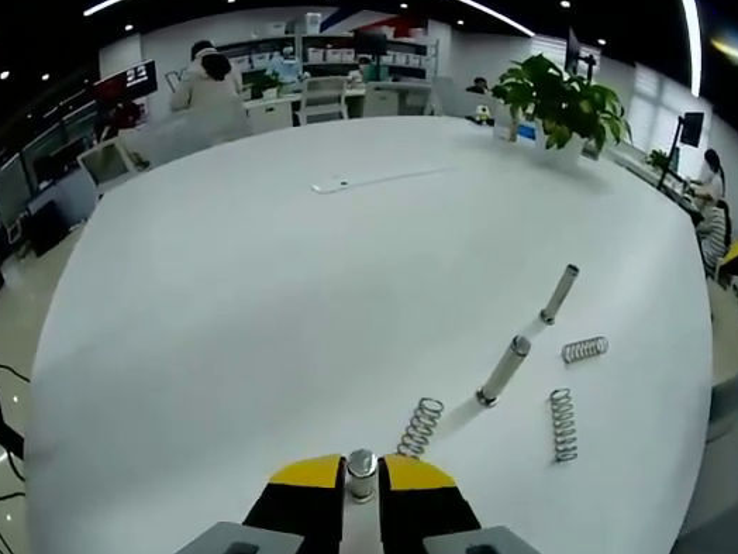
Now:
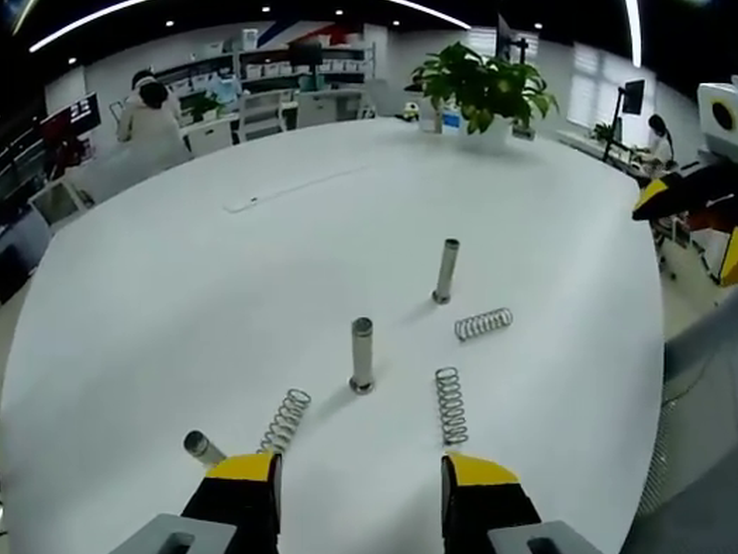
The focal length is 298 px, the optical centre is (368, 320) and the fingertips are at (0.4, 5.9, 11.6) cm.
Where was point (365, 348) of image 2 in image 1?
[514, 366]
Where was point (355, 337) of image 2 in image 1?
[512, 355]
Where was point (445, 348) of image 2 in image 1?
[553, 369]
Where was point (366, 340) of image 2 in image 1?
[520, 358]
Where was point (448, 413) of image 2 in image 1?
[562, 433]
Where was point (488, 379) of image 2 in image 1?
[588, 404]
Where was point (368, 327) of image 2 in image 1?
[524, 346]
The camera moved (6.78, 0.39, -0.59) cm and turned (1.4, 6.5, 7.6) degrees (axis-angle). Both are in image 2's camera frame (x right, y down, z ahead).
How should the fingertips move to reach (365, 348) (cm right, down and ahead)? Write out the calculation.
Match in image 1: (514, 366)
Lens distortion: too large to triangulate
Depth ≈ 16.4 cm
Right of the camera = (x - centre x) * depth / focal length = (365 - 368) * 16.4 / 298 = -0.2 cm
Down from the camera = (y - centre y) * depth / focal length = (348 - 320) * 16.4 / 298 = 1.5 cm
From the fingertips = (right, down, depth) - fingertips = (-0.2, 1.5, 16.4) - (0.4, 5.9, 11.6) = (-0.6, -4.4, 4.8) cm
Would closing now pinch that exact spot? no
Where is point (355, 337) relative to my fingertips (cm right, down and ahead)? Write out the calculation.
Match in image 1: (512, 355)
Lens distortion: too large to triangulate
Depth ≈ 15.7 cm
Right of the camera = (x - centre x) * depth / focal length = (355 - 368) * 15.7 / 298 = -0.7 cm
Down from the camera = (y - centre y) * depth / focal length = (337 - 320) * 15.7 / 298 = 0.9 cm
From the fingertips = (right, down, depth) - fingertips = (-0.7, 0.9, 15.7) - (0.4, 5.9, 11.6) = (-1.1, -5.0, 4.1) cm
Would closing now pinch that exact spot? no
